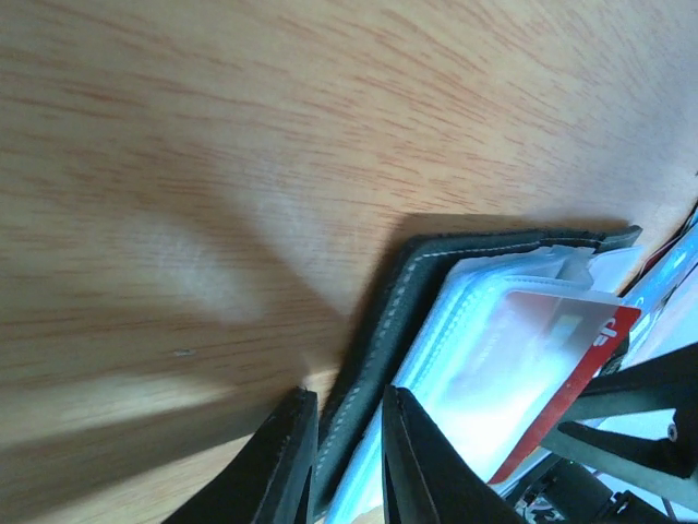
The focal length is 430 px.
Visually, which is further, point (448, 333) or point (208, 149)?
point (448, 333)

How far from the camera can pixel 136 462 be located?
0.246 feet

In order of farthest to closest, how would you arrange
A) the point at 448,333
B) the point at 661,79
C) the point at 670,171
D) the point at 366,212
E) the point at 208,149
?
the point at 670,171, the point at 661,79, the point at 448,333, the point at 366,212, the point at 208,149

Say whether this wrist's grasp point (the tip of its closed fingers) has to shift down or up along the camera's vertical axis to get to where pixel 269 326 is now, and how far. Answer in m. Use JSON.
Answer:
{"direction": "up", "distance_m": 0.022}

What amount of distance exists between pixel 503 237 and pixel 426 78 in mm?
53

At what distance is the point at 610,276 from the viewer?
0.184m

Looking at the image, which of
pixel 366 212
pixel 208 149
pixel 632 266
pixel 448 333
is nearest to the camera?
pixel 208 149

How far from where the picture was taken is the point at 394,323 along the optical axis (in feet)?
0.306

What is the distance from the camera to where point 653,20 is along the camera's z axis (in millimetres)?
100

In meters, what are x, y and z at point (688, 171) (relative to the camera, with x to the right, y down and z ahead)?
(0.158, -0.040, 0.195)

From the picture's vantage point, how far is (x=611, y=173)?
0.137m

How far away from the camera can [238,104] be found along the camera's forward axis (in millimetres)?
51

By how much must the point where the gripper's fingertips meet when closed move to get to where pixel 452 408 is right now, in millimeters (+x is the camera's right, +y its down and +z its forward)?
(30, 9, 27)

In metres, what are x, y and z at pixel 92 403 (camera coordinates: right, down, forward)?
(-0.037, 0.021, 0.062)

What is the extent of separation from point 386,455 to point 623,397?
96 mm

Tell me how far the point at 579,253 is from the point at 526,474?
0.408 meters

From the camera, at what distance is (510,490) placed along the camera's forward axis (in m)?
0.446

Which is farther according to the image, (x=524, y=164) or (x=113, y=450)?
(x=524, y=164)

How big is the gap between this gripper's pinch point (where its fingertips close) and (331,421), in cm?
1.2

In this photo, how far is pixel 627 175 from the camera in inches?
5.81

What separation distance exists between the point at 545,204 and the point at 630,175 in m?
0.055

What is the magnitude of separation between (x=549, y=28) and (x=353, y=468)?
112mm

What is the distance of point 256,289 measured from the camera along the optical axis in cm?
7.0

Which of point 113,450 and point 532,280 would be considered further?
point 532,280

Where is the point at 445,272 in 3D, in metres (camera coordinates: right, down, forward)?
(0.022, 0.003, 0.095)

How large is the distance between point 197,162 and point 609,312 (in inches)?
4.70

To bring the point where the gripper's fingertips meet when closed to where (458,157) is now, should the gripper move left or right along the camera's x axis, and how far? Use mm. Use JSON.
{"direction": "right", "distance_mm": 21}
